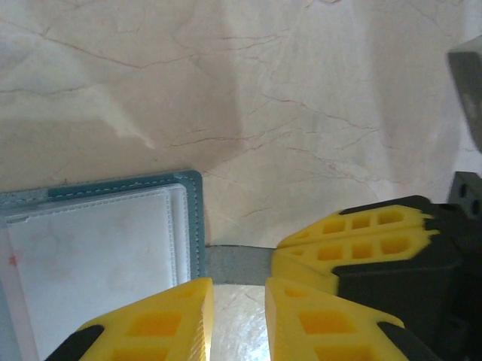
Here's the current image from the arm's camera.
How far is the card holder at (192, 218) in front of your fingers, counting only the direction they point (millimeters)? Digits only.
42

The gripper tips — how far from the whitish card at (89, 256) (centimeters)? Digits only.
5.6

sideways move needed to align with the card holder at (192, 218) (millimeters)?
20 left

